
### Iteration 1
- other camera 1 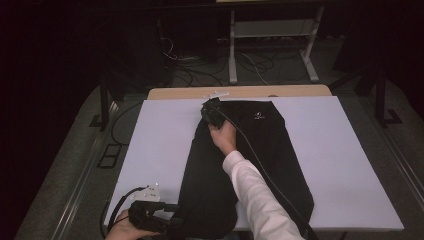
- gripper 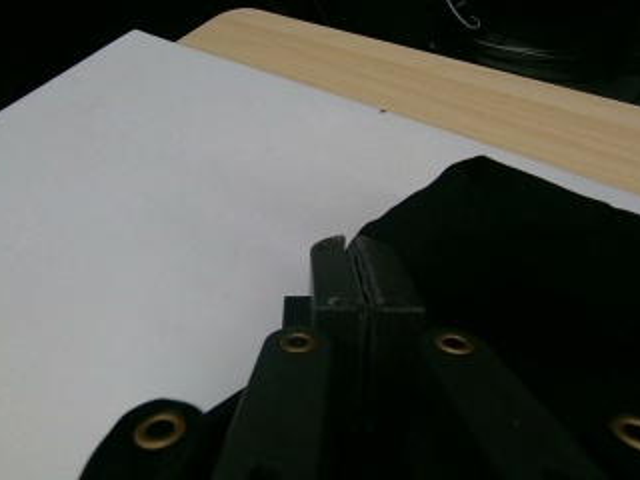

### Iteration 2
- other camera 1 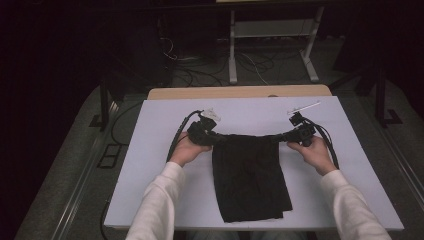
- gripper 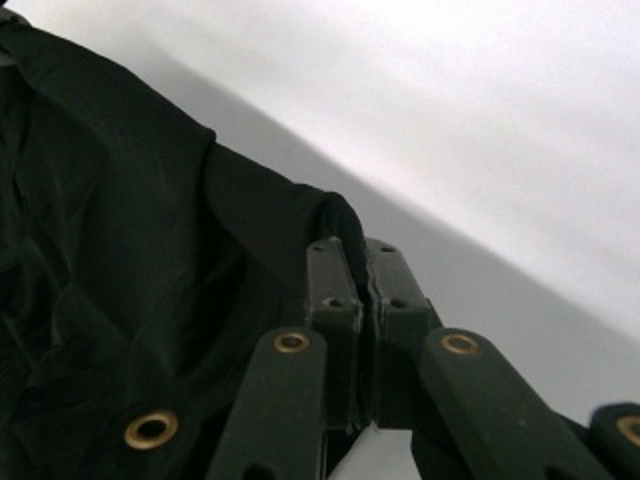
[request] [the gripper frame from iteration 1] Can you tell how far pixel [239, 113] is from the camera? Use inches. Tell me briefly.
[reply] 9.3in.
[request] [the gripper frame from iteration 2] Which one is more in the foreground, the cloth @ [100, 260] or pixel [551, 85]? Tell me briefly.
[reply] That's pixel [551, 85].
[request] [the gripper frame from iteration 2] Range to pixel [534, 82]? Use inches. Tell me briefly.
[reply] The depth is 5.9in.
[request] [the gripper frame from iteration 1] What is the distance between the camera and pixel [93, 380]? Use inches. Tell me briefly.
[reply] Estimated at 5.8in.
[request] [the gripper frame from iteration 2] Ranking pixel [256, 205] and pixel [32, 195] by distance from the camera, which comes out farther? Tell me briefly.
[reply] Pixel [32, 195] is further.
